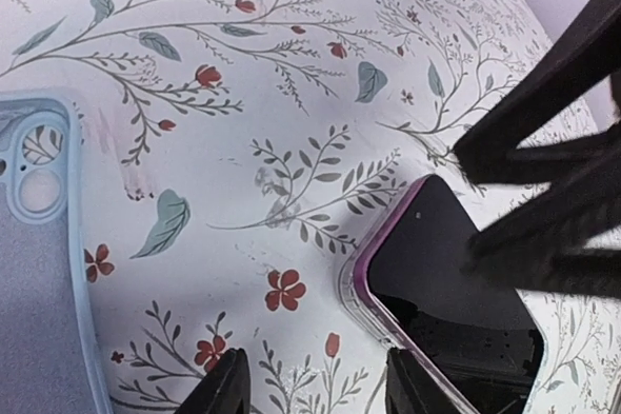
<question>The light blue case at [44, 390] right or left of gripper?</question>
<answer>left</answer>
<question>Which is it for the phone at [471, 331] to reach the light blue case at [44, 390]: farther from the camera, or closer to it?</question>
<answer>closer</answer>
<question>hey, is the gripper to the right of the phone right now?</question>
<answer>nope</answer>
